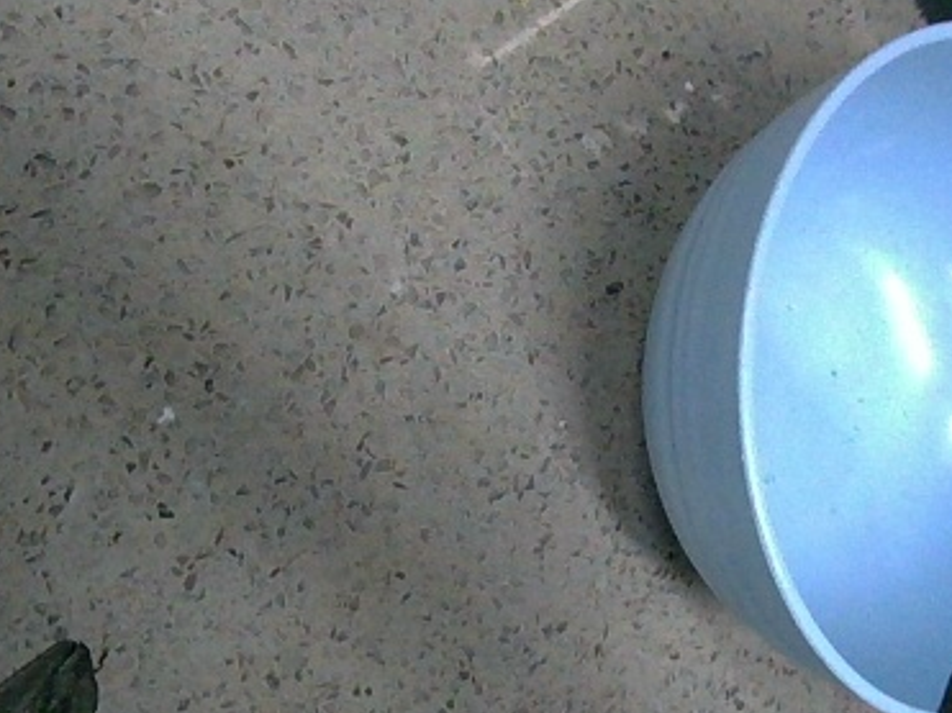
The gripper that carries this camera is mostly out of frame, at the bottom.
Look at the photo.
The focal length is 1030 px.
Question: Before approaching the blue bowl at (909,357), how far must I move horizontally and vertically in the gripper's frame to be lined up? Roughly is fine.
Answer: 11 centimeters to the right; 3 centimeters down

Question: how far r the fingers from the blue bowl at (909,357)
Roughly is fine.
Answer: 20 centimeters

